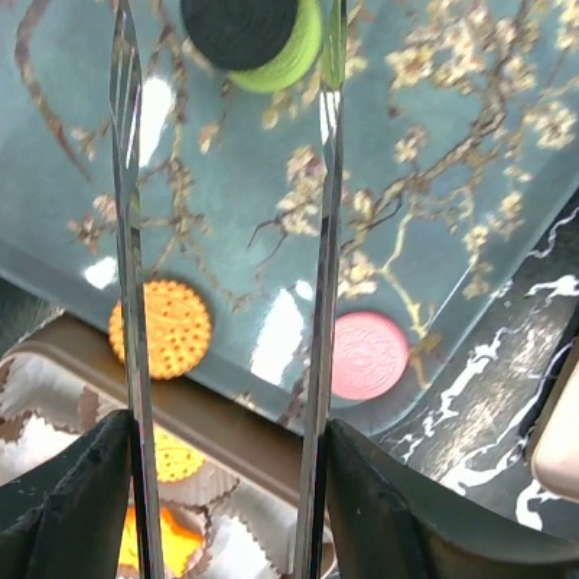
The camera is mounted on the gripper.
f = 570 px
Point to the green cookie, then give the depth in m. (296, 59), 0.230m
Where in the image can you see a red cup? no red cup visible
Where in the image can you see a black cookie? (241, 28)
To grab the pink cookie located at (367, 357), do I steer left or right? right
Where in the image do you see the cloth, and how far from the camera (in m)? cloth not visible
